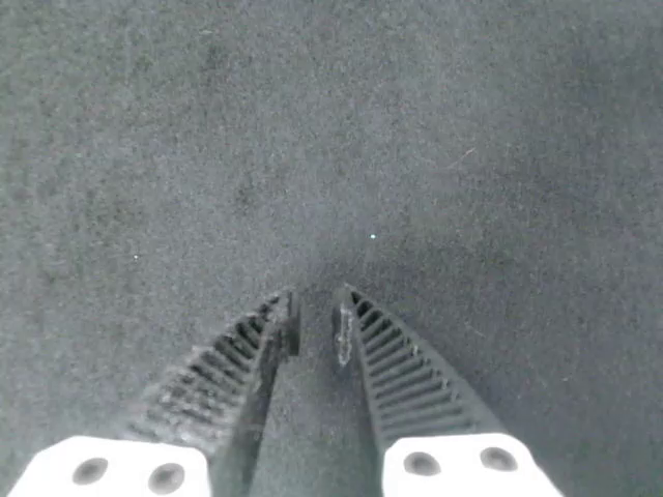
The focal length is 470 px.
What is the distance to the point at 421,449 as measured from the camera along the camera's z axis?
0.255 ft

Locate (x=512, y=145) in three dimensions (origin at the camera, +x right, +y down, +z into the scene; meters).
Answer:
(0.061, -0.032, 0.155)

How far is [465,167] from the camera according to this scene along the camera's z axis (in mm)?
155

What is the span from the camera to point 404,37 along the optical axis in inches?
6.21

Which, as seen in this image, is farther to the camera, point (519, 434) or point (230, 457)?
point (519, 434)

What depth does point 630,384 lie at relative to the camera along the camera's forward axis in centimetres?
14.8

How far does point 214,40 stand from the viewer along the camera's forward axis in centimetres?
15.8

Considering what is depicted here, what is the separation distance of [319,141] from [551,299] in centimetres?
9.1

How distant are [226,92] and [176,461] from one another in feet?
0.387

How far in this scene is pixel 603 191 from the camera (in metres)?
0.154

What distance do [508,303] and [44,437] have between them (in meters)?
0.153

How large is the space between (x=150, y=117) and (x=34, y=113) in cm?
3.9

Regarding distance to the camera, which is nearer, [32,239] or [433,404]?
[433,404]

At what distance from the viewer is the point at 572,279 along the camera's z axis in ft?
0.497

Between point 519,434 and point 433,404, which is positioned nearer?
point 433,404

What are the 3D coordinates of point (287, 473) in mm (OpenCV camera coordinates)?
(-12, 72, 146)

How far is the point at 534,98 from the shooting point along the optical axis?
0.512 feet

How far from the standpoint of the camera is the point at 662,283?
15.1 centimetres

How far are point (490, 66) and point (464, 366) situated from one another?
98 mm

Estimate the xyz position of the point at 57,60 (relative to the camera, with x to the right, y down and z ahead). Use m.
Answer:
(-0.089, -0.061, 0.158)

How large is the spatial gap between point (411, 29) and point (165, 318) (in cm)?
12.5
